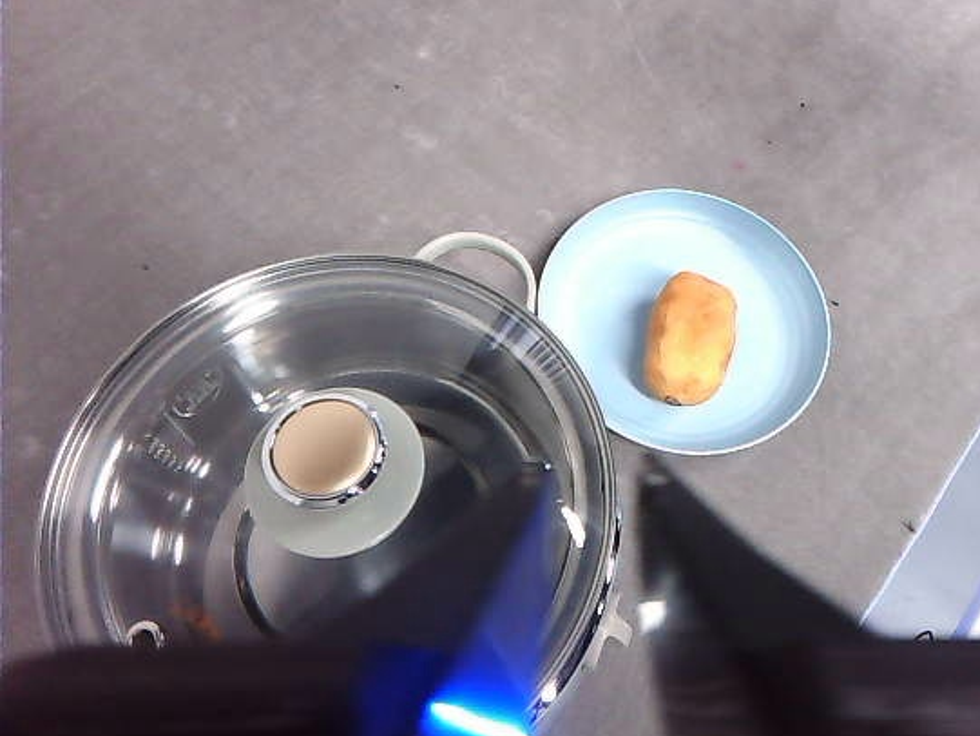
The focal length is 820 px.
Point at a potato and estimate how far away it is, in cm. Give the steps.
Pixel: (689, 338)
Edges: (677, 405), (703, 277)
Apparent size = √((703 - 677)² + (405 - 277)²) = 131 px
Real size ≈ 8.5 cm
Depth = focal length · real size / apparent size = 820 · 8.5 / 131 = 53.2 cm
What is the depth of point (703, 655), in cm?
8.3
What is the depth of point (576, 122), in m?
0.652
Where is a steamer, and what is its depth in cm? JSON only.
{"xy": [325, 495], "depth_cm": 31.3}
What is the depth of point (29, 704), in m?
0.052
